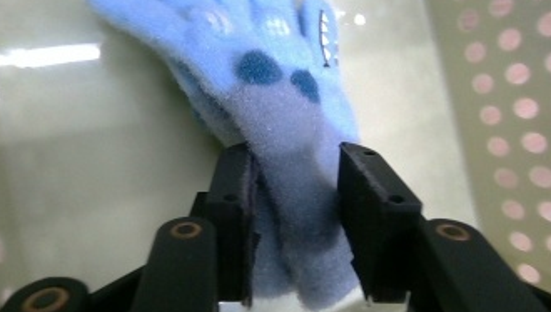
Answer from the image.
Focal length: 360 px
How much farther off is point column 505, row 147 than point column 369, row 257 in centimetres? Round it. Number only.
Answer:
9
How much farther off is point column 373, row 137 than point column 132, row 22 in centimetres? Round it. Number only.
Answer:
7
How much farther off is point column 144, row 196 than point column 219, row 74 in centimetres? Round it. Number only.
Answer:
4
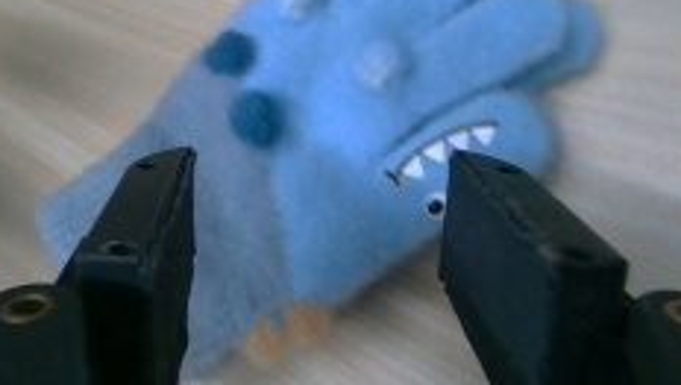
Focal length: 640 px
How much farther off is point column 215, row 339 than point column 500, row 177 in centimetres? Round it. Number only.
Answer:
5
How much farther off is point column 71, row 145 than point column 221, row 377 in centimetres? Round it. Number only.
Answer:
4
